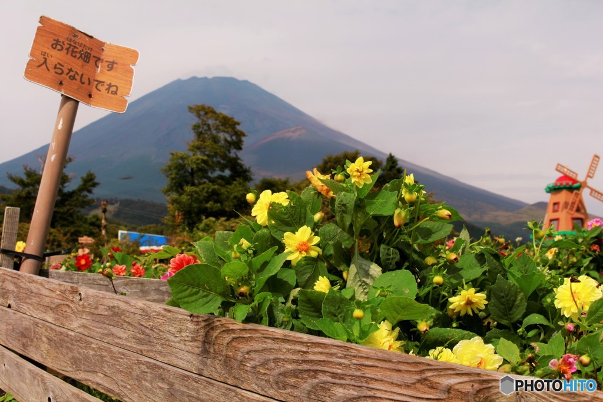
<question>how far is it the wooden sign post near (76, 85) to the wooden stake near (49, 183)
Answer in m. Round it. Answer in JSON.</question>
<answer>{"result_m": 0.3}</answer>
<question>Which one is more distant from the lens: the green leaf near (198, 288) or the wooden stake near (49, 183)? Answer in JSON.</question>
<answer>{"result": "wooden stake"}</answer>
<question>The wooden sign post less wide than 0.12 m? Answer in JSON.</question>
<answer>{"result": false}</answer>
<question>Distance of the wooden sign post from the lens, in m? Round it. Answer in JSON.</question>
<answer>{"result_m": 1.7}</answer>
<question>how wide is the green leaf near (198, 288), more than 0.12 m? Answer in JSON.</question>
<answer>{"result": false}</answer>
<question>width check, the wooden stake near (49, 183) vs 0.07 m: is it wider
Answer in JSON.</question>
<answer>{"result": false}</answer>
